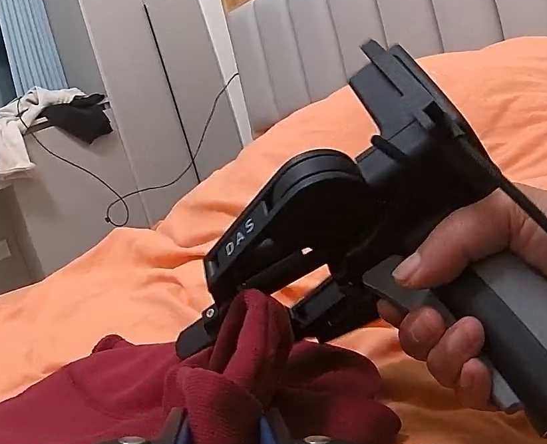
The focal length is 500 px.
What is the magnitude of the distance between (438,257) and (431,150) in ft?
0.142

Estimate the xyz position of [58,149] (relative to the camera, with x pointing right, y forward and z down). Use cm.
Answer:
(-85.2, 187.4, -31.5)

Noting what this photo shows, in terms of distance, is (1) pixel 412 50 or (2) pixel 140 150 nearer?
(1) pixel 412 50

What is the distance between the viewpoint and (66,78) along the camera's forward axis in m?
2.290

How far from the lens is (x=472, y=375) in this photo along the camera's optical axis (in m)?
0.183

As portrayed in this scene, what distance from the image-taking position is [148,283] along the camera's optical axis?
0.543 meters

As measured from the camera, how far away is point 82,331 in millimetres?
474

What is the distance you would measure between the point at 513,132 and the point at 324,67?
985mm

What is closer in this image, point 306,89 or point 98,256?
point 98,256

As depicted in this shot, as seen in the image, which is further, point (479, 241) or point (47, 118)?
point (47, 118)

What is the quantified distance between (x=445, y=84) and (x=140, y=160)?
64.79 inches

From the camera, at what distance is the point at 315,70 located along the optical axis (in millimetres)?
1490

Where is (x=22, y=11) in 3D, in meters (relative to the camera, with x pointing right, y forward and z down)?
(-1.234, 2.172, -1.131)

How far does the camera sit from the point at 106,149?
6.557 ft

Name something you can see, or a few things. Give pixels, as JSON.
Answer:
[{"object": "dark red garment", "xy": [100, 408]}]

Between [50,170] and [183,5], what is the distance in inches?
39.78

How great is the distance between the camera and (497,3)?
39.37 inches

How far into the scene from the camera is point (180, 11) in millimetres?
2198
